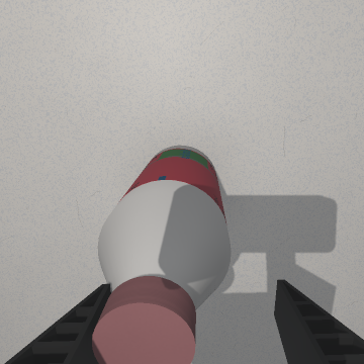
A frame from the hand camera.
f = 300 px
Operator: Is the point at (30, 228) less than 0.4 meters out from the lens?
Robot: Yes
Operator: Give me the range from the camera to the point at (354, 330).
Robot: Roughly 0.287 meters from the viewpoint.
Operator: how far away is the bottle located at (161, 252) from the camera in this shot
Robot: Maybe 0.108 meters.
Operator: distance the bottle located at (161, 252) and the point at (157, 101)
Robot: roughly 0.158 meters
